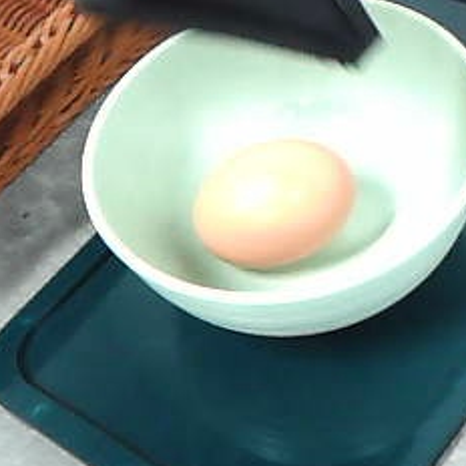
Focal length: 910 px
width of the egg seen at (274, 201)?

roughly 5.7cm

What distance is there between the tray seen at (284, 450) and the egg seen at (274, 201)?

The distance is about 8.3cm.

